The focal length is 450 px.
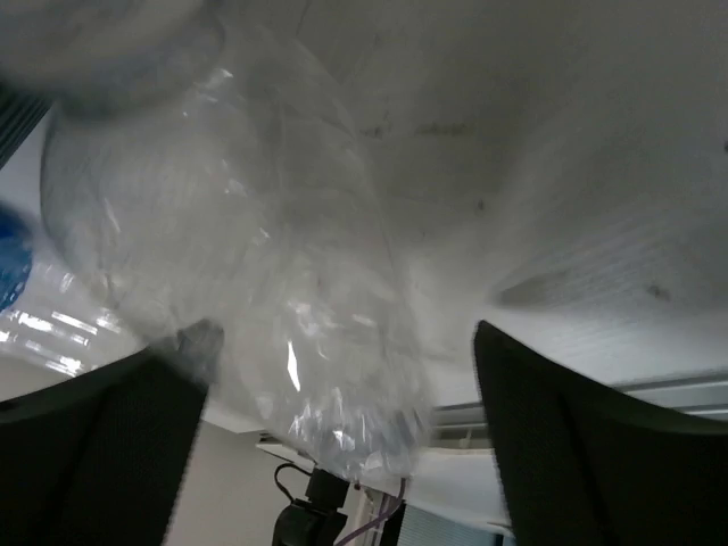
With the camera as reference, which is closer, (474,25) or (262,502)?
(474,25)

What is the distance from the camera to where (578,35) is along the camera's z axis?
7.4 cm

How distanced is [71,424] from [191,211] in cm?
9.2

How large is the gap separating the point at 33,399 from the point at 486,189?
0.350ft

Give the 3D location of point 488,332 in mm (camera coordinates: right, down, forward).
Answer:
(38, 16, 137)

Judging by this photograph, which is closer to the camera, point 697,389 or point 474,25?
point 474,25

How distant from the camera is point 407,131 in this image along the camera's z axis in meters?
0.10

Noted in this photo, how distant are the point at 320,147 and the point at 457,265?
0.192 feet

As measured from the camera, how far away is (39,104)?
128 mm

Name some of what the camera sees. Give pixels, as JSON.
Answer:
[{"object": "clear bottle", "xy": [251, 262]}]

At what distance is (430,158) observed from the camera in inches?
4.22

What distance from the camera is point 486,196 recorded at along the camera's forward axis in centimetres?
11.3

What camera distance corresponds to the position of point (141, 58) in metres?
0.10

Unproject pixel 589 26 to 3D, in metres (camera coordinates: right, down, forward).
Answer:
(0.037, -0.041, 0.072)

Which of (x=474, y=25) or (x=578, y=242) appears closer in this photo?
(x=474, y=25)

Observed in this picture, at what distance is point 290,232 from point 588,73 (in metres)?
0.10

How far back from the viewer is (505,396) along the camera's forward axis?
0.388 feet

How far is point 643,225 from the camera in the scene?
10.5 cm
